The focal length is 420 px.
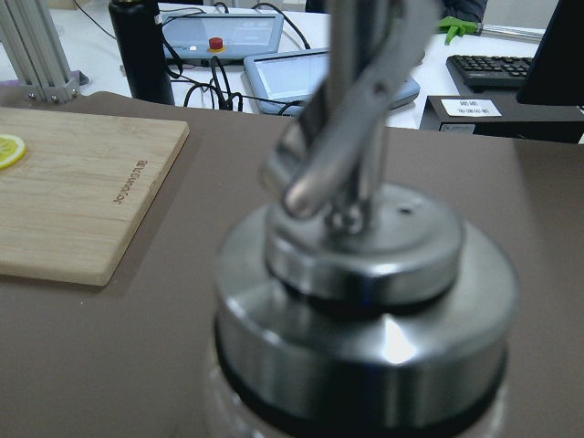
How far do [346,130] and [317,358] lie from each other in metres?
0.08

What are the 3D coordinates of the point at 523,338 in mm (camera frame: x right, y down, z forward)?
(179, 94, 329)

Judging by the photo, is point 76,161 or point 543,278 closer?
point 543,278

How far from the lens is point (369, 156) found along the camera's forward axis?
150 mm

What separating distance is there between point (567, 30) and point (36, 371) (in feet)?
1.98

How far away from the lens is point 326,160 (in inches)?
5.39

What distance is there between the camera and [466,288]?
180mm

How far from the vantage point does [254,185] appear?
45.8 cm

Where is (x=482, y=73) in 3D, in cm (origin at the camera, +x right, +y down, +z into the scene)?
(36.5, -27.8, 81.3)

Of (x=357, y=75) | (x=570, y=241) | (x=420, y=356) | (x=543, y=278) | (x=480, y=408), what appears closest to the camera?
(x=357, y=75)

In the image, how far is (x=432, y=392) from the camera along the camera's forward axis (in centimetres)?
16.0

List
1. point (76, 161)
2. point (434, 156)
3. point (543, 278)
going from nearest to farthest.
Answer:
1. point (543, 278)
2. point (76, 161)
3. point (434, 156)

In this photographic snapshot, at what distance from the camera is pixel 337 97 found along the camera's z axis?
0.449 feet

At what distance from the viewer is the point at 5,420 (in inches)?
11.08

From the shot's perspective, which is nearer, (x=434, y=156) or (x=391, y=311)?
(x=391, y=311)

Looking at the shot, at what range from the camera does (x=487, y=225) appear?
16.41 inches

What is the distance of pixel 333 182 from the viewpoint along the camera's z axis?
140 mm

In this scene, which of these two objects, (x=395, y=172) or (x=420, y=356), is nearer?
(x=420, y=356)

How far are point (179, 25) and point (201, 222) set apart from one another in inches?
29.29

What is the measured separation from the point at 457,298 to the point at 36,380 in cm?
29.4

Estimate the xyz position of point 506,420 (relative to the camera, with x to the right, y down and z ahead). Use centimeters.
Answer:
(14.4, 13.7, 28.4)

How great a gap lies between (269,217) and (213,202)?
264mm

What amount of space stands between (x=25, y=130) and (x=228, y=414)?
45.7 centimetres
